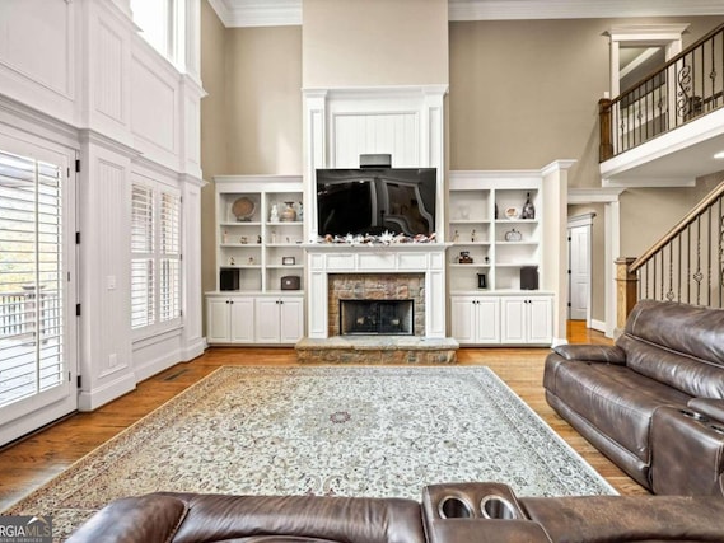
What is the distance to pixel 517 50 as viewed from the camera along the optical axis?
19.3 ft

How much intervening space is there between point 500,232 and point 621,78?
5.57 metres

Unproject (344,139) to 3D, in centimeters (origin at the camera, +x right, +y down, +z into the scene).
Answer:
(-25, -195, 540)

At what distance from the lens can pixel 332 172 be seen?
16.6 ft

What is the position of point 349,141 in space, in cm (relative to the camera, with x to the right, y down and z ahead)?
(-18, -191, 540)

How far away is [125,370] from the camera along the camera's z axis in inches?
144

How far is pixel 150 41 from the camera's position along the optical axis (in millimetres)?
4380

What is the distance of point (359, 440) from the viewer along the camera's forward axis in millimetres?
2561

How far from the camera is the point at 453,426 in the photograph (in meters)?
2.74

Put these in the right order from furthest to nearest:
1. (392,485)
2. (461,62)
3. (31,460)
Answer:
(461,62) > (31,460) > (392,485)

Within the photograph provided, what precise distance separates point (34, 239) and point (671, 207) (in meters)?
8.20

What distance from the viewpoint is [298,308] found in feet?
17.8

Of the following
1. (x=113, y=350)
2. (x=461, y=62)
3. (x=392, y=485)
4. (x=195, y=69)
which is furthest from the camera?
(x=461, y=62)

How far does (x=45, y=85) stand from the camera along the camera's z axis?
2883 mm

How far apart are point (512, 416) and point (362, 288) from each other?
273 centimetres

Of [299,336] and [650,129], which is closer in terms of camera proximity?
[299,336]

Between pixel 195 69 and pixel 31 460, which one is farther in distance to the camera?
pixel 195 69

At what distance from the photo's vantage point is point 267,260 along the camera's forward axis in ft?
19.8

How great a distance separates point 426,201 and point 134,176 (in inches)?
137

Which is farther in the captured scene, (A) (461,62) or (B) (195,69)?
(A) (461,62)

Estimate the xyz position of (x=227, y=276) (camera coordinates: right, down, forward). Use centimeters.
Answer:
(-208, 8, 577)

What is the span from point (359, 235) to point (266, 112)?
109 inches

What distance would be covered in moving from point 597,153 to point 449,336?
3957mm
